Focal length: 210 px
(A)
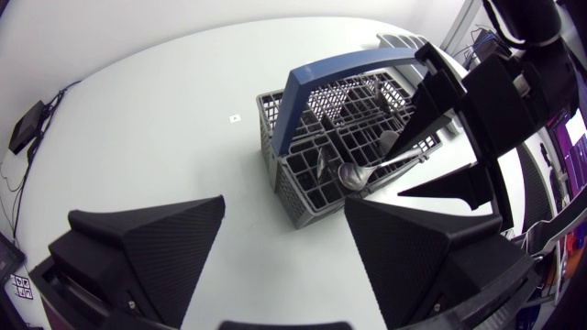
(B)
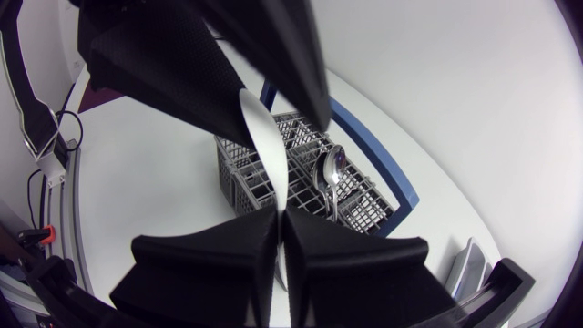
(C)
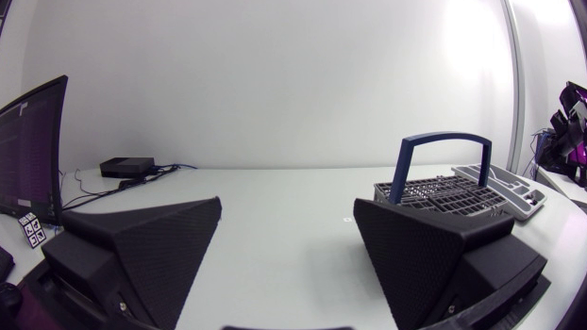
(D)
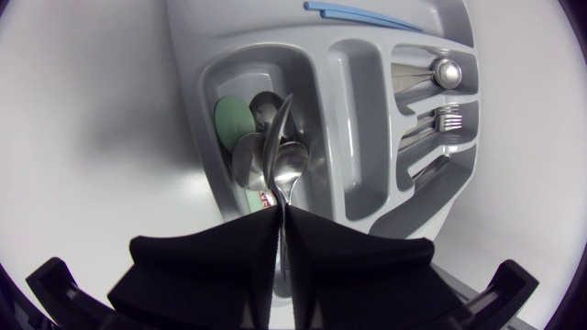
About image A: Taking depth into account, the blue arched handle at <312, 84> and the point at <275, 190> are 19 centimeters apart.
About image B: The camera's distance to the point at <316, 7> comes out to 71 centimeters.
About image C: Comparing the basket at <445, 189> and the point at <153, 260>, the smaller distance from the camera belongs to the point at <153, 260>.
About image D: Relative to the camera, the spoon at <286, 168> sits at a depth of 12 centimeters.
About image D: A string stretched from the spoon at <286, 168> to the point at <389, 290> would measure 10 centimeters.
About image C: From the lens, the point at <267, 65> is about 70 centimeters away.
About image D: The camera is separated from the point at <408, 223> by 20 centimeters.
